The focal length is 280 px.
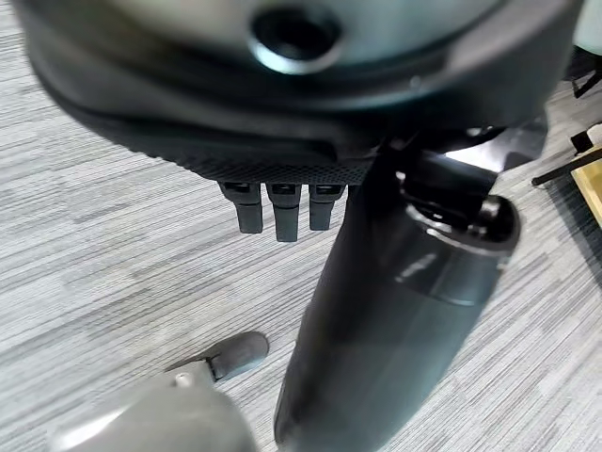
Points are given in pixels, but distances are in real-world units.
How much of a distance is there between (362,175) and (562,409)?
101.3cm

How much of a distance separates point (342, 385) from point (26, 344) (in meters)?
0.631

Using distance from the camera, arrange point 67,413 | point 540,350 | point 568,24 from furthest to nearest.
point 540,350 > point 67,413 > point 568,24

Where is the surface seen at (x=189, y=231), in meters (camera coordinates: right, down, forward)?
(-0.241, -0.012, 0.547)

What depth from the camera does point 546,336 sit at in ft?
2.478

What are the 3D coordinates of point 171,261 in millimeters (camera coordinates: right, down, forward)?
(-268, 45, 533)

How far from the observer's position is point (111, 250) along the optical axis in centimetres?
51.2

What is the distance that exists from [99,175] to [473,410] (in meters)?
0.939

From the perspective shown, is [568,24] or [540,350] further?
[540,350]

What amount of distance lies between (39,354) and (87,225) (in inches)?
8.78

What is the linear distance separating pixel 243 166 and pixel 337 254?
0.108 ft

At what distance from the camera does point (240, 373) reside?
51.5 centimetres

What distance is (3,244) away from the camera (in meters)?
0.474

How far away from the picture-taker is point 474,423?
667 mm

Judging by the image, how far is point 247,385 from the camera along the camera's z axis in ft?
1.756

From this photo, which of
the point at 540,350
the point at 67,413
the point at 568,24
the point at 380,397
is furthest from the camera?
the point at 540,350

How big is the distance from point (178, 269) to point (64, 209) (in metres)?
0.220

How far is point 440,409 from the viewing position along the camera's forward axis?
2.140 feet

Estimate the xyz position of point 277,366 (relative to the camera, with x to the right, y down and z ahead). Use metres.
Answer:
(-0.074, 0.249, 0.550)

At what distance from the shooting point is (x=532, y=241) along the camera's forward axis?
2.606 ft

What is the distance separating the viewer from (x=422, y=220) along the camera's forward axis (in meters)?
0.056

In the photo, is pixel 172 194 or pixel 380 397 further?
pixel 172 194

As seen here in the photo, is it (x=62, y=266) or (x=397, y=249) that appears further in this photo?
(x=62, y=266)
